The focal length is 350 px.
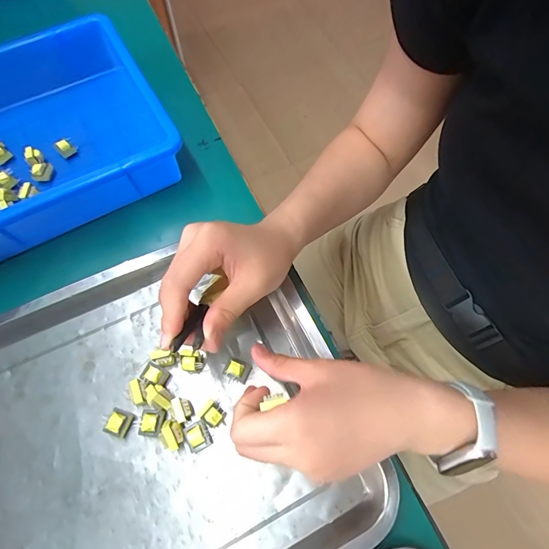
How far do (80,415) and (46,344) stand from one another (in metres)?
0.07

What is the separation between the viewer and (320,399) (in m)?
0.23

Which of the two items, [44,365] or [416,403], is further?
[44,365]

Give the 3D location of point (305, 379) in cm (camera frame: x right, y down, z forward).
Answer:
(2.2, 7.6, 25.5)

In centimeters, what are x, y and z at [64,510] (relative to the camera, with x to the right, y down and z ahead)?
(-15.7, 17.6, 26.4)

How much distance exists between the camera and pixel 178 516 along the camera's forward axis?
26.5cm

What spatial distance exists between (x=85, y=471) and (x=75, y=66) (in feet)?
1.52

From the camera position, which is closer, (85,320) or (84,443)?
(84,443)

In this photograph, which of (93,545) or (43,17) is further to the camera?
(43,17)

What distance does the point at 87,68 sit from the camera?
0.45 m

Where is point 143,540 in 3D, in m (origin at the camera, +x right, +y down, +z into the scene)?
(-0.095, 0.193, 0.257)

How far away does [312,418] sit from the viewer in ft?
0.74

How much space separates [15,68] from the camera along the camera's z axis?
0.42m

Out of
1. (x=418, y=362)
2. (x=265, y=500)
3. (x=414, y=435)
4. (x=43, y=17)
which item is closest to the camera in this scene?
(x=414, y=435)

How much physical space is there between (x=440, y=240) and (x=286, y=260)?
0.17 m

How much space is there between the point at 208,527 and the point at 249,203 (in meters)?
0.31

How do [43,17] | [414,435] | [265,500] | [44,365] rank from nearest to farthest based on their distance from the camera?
[414,435]
[265,500]
[44,365]
[43,17]

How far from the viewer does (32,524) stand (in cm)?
25.9

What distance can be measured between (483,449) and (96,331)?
0.32m

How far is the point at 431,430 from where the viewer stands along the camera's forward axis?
237 mm

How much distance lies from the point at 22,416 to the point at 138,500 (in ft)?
0.40

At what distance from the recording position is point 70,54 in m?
0.44

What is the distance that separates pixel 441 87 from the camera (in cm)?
30.5
